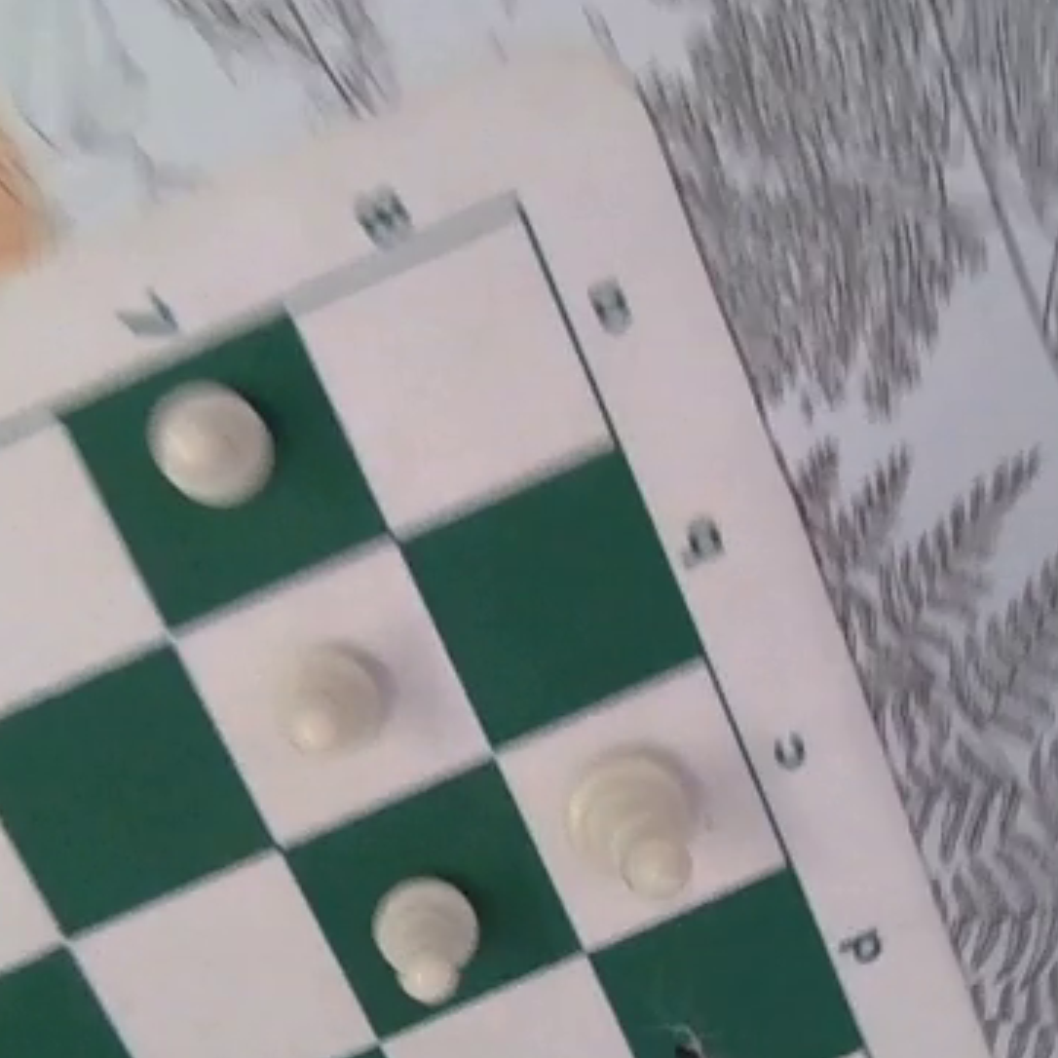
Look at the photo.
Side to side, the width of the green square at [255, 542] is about 3.6 cm.
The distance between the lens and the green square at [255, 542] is 18.8 cm.
